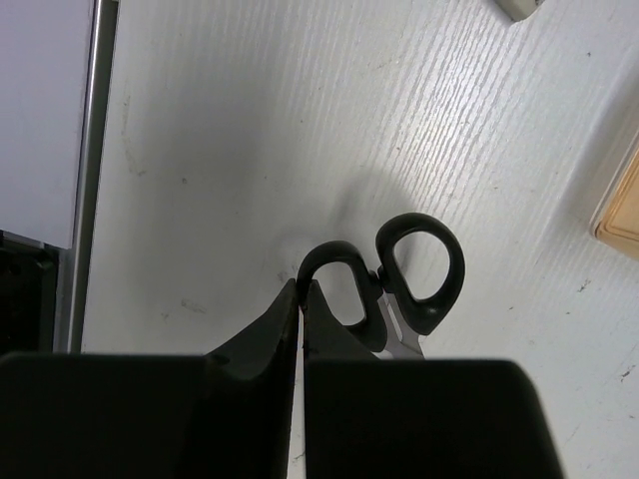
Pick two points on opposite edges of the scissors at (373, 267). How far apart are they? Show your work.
Real span ≈ 5.5 cm
Edge pixels: (329, 241), (448, 311)
Apparent span = √((448 − 329)² + (311 − 241)²) = 138 px
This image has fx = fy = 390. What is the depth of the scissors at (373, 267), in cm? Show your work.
Distance = focal length × real span ÷ apparent span = 390 × 5.5 ÷ 138 = 15.5 cm
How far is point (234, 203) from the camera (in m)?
0.189
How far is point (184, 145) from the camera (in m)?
0.182
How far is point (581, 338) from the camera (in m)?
0.205
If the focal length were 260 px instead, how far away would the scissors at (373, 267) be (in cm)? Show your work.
Distance = focal length × real span ÷ apparent span = 260 × 5.5 ÷ 138 = 10.4 cm
